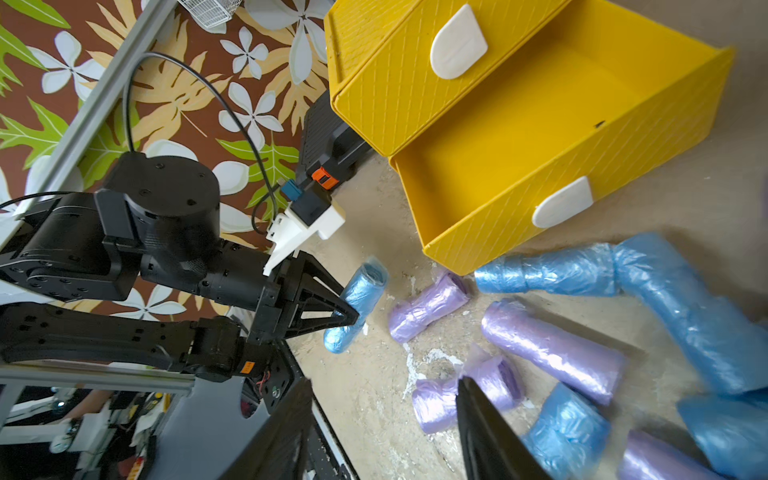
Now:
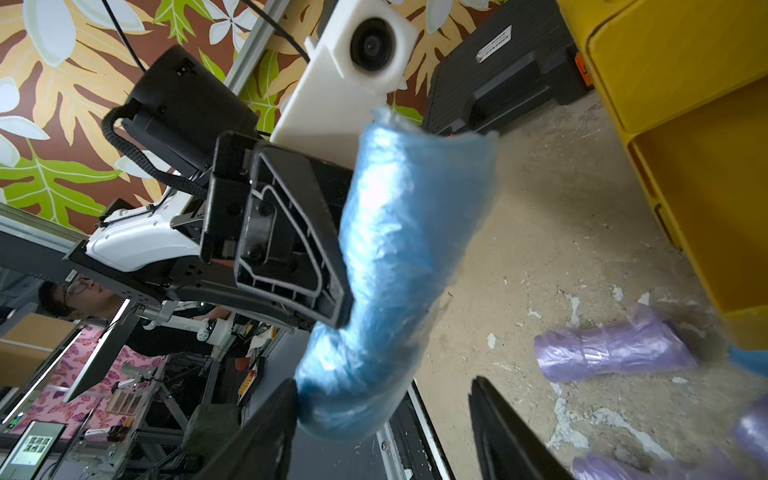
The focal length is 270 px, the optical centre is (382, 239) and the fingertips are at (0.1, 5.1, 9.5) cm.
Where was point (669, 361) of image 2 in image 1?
[453, 300]
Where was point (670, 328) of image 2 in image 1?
[450, 278]
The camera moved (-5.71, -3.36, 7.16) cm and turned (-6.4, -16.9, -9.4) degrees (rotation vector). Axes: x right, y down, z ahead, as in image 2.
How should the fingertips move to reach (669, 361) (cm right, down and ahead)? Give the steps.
Same point in image 1: (453, 300)
Lens distortion: small
Without the rotation = (453, 300) rotated by (6.4, 16.9, 9.4) degrees = (535, 293)
Parallax in x = 535 - 669 = -134 px
Pixels from centre = 535 - 382 = 153 px
Depth = (focal length * move right - pixels from centre * move ahead) / parallax = (270 * (-5.71) - 153 * 7.16) / (-134) = (-1541.7 - 1095.48) / (-134) = -2637.18 / (-134) = 19.7 cm
Right of the camera ~ 21.0 cm
Down from the camera ~ 8.4 cm
From the fingertips = (right, down, depth) - fingertips = (21.0, 8.4, 19.7) - (0.1, 5.1, 9.5) = (20.9, 3.3, 10.2) cm
If I closed now, would that point be between the fingertips? no
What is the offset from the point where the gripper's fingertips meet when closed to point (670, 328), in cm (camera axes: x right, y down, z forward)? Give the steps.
Same point in image 1: (450, 278)
Lens distortion: small
Without the rotation = (450, 278) rotated by (6.4, 16.9, 9.4) degrees = (536, 269)
Parallax in x = 536 - 670 = -134 px
Pixels from centre = 536 - 382 = 154 px
Depth = (focal length * move right - pixels from centre * move ahead) / parallax = (270 * (-5.71) - 154 * 7.16) / (-134) = (-1541.7 - 1102.64) / (-134) = -2644.34 / (-134) = 19.7 cm
Right of the camera ~ 21.1 cm
Down from the camera ~ 6.1 cm
From the fingertips = (right, down, depth) - fingertips = (21.1, 6.1, 19.7) - (0.1, 5.1, 9.5) = (21.0, 1.0, 10.2) cm
If I closed now, would that point be between the fingertips? no
